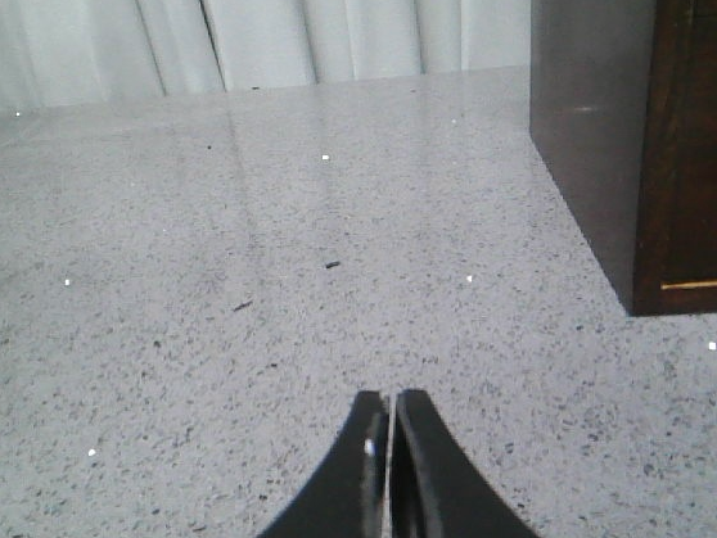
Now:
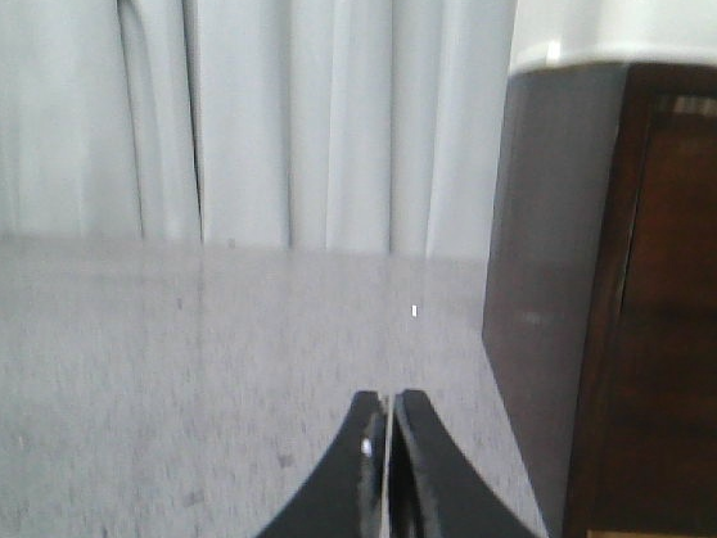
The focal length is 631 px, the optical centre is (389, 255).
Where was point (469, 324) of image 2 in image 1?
[515, 124]
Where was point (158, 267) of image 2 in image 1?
[184, 118]
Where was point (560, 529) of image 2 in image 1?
[631, 285]
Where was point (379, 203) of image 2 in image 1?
[404, 17]
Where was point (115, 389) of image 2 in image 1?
[153, 225]
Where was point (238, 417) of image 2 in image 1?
[279, 234]
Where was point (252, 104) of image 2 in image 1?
out of view
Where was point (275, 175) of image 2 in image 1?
[287, 2]
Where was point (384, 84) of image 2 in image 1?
out of view
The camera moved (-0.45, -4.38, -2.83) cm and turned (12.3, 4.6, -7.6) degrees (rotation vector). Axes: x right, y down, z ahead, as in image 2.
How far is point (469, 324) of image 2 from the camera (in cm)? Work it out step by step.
In image 1: (515, 124)
Lens distortion: small
Corrected for the turn = (515, 124) rotated by (-12.3, -4.6, 7.6) degrees = (468, 276)
Disparity in y = 276 - 324 = -48 px
Pixels from centre = 276 - 255 = 21 px
Depth = (focal length · move down - pixels from centre · move ahead) / disparity = (631 · (-4.38) - 21 · (-2.83)) / (-48) = (-2763.78 - (-59.43)) / (-48) = -2704.35 / (-48) = 56.3 cm
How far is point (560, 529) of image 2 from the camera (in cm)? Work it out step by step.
In image 1: (631, 285)
Lens distortion: small
Corrected for the turn = (631, 285) rotated by (-12.3, -4.6, 7.6) degrees = (567, 451)
Disparity in y = 451 - 529 = -78 px
Pixels from centre = 451 - 255 = 196 px
Depth = (focal length · move down - pixels from centre · move ahead) / disparity = (631 · (-4.38) - 196 · (-2.83)) / (-78) = (-2763.78 - (-554.68)) / (-78) = -2209.1 / (-78) = 28.3 cm
